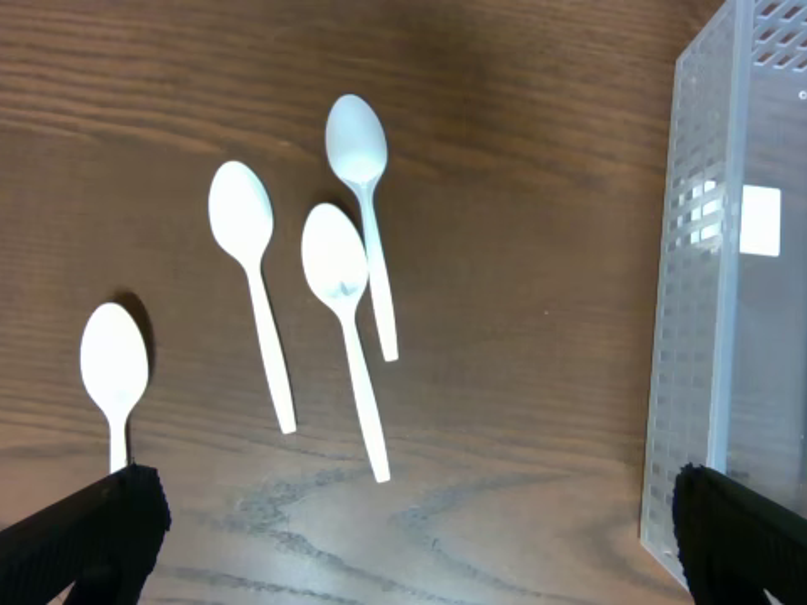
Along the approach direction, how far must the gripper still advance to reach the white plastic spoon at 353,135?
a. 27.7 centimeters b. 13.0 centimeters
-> a
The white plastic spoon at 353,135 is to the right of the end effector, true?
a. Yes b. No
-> b
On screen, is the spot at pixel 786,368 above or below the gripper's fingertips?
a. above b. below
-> a
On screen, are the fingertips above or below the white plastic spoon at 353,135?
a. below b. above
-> a
